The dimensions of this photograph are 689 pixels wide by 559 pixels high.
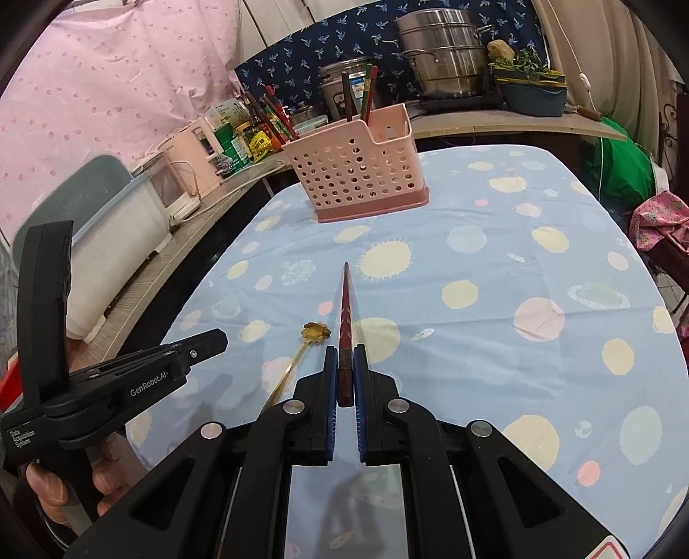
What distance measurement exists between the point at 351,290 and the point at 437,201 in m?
0.19

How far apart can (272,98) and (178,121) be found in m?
0.76

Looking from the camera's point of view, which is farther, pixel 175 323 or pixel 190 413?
pixel 175 323

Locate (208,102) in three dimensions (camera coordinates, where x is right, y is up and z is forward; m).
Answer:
(-0.643, 0.873, 0.892)

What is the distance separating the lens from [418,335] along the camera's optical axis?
0.728 feet

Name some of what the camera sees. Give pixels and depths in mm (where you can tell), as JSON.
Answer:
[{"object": "spoon", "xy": [316, 331], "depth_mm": 254}, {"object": "dark red chopstick", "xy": [345, 309]}, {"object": "pink perforated utensil holder", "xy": [358, 171], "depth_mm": 350}]

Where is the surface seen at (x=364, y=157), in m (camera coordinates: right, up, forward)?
(0.025, 0.178, 0.330)

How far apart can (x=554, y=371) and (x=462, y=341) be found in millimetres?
83

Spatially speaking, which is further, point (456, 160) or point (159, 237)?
point (159, 237)

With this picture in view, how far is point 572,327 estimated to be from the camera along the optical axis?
16.1 cm

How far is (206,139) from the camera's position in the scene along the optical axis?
0.69 metres

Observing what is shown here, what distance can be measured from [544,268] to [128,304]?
0.62 meters

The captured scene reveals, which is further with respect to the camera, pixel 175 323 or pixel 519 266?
pixel 175 323

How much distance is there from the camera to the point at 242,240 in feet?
1.68

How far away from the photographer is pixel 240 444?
0.216 ft

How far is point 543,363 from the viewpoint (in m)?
0.16

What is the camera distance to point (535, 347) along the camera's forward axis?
167mm

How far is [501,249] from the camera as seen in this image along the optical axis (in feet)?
0.81
